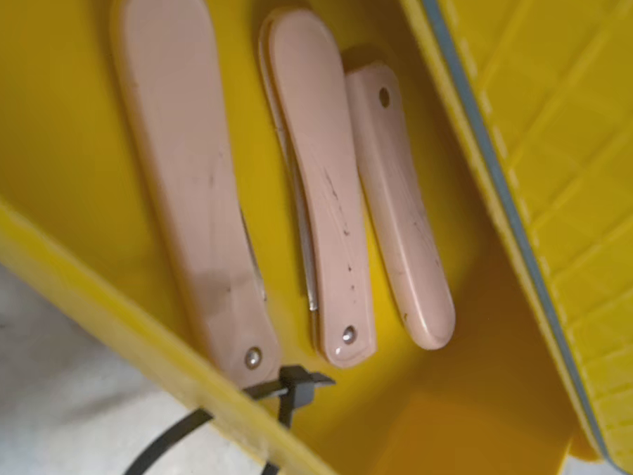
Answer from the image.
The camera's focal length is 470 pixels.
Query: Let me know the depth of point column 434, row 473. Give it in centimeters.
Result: about 16.8 cm
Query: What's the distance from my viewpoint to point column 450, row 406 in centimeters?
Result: about 18.1 cm
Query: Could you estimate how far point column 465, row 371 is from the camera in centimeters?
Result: about 18.7 cm
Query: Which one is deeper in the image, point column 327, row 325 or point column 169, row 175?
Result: point column 327, row 325
